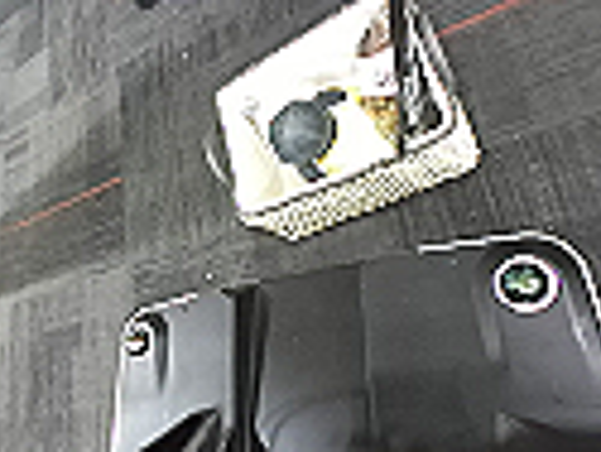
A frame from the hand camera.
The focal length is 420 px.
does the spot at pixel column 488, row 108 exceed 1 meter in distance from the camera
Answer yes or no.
no

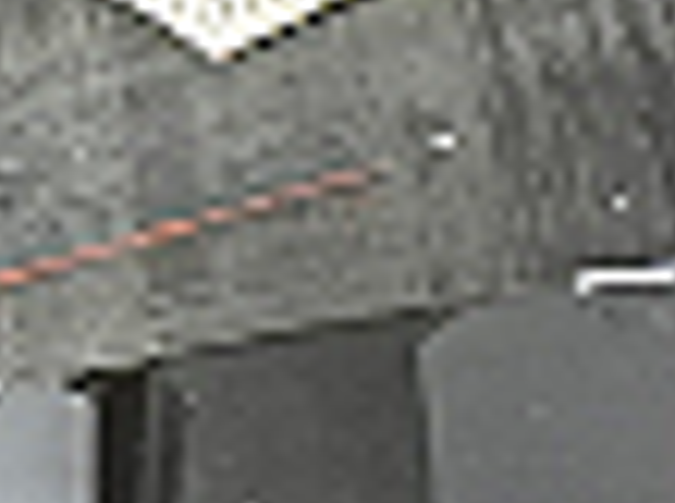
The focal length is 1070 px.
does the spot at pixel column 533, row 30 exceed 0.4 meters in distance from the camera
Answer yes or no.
yes

